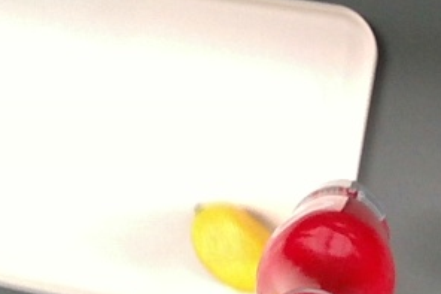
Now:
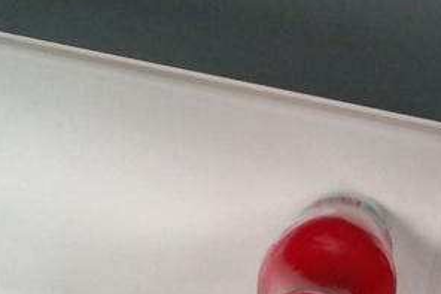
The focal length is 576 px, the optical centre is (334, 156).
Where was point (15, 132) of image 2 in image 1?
[34, 34]
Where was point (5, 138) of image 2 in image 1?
[27, 39]
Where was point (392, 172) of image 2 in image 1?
[309, 47]
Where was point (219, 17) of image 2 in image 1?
out of view
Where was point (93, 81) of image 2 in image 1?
out of view
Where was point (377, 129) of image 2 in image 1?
[297, 16]
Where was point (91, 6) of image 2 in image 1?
out of view
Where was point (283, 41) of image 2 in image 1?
out of view
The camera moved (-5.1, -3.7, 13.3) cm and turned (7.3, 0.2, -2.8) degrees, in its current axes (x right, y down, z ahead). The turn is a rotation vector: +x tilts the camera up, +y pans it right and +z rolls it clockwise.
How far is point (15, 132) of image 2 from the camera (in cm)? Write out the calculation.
In image 1: (34, 34)
Lens distortion: small
Corrected for the turn = (34, 34) rotated by (-7.3, -0.2, 2.8) degrees = (42, 95)
Shift in y = 95 − 132 = -37 px
Pixels from centre = 95 − 156 = -61 px
Depth = (focal length × move down − pixels from centre × move ahead) ÷ shift = (576 × (-3.7) − (-61) × 13.3) ÷ (-37) = (-2131.2 − (-811.3)) ÷ (-37) = -1319.9 ÷ (-37) = 35.7 cm
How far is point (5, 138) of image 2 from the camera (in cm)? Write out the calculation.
In image 1: (27, 39)
Lens distortion: small
Corrected for the turn = (27, 39) rotated by (-7.3, -0.2, 2.8) degrees = (34, 99)
Shift in y = 99 − 138 = -39 px
Pixels from centre = 99 − 156 = -57 px
Depth = (focal length × move down − pixels from centre × move ahead) ÷ shift = (576 × (-3.7) − (-57) × 13.3) ÷ (-39) = (-2131.2 − (-758.1)) ÷ (-39) = -1373.1 ÷ (-39) = 35.2 cm
